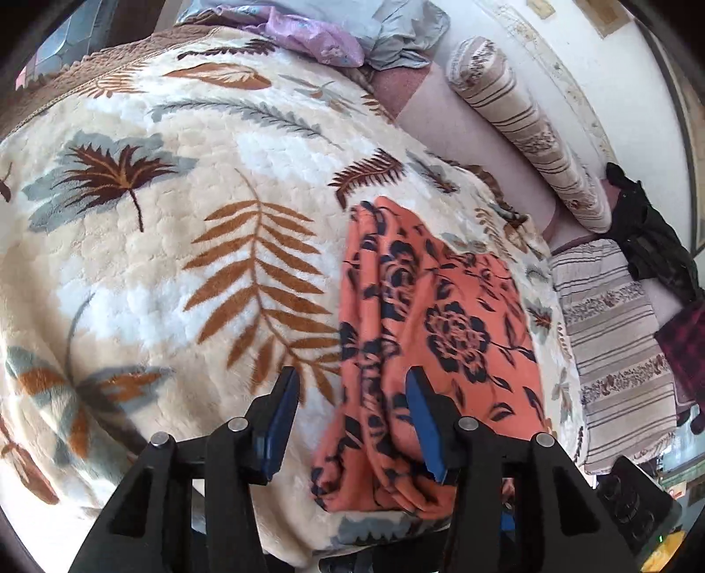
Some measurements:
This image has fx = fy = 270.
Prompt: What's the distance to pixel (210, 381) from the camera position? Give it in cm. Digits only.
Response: 12.1

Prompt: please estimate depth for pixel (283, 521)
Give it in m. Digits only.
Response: 0.113

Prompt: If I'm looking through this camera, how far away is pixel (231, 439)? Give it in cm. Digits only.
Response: 6.6

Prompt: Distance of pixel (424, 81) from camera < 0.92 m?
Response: Yep.

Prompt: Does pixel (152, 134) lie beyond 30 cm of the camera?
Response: Nope.

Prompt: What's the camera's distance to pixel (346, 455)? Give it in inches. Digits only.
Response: 5.1

